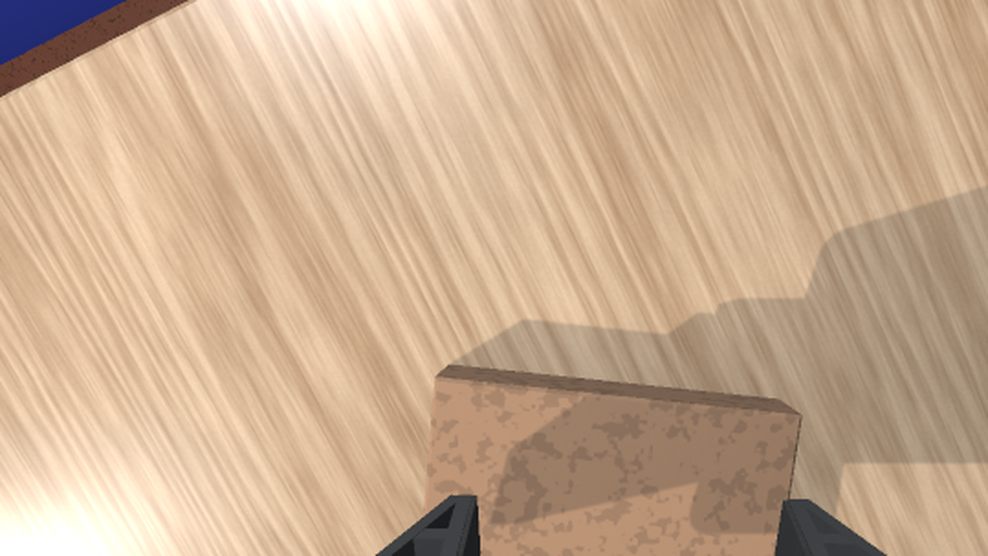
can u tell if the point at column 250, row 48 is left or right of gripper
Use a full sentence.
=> Measured against the claw, the point at column 250, row 48 lies left.
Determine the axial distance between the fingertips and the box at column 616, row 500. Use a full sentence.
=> For the fingertips to be even with the box at column 616, row 500, the arm must advance 1.0 cm.
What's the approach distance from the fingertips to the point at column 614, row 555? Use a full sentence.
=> The remaining forward travel before the fingers are even with the point at column 614, row 555 is 0.6 cm.
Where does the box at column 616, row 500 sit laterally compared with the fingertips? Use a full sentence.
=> Seen from the wrist camera, the box at column 616, row 500 is offset from the fingertips by 0.2 cm left.
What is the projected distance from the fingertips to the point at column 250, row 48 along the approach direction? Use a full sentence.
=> For the fingertips to be even with the point at column 250, row 48, the arm must advance 5.7 cm.
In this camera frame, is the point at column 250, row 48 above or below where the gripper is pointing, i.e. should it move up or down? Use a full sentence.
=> To face the point at column 250, row 48 head-on, the arm should shift in its camera frame up.
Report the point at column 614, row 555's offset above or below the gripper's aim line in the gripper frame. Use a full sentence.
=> The up/down move of the end effector in its own frame that lines it up with the point at column 614, row 555 is 1.3 cm down.
